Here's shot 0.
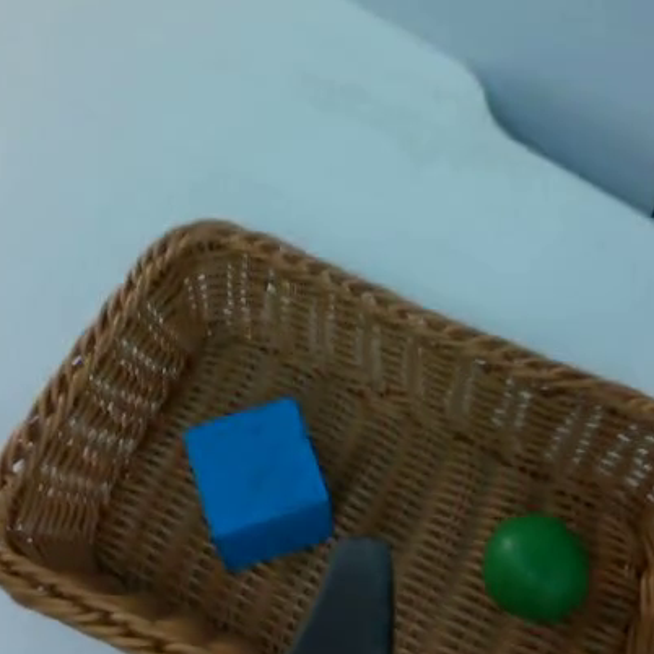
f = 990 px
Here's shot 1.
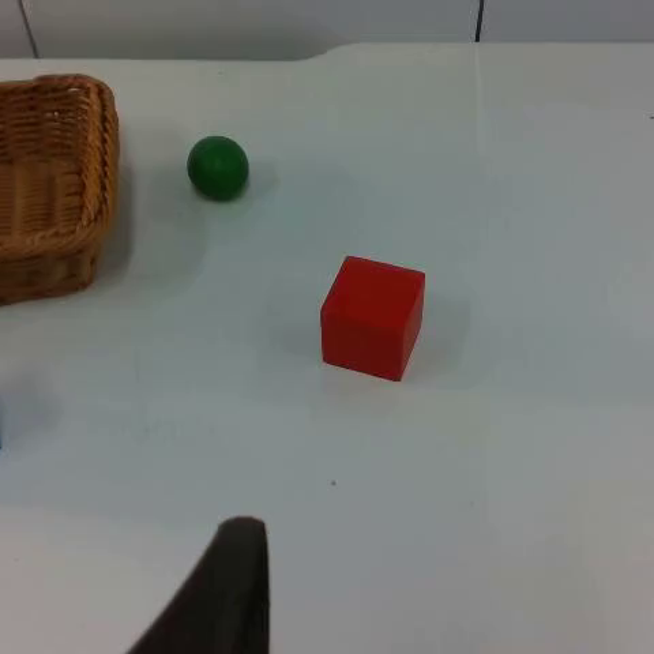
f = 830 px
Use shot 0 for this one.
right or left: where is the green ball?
right
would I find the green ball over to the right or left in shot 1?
left
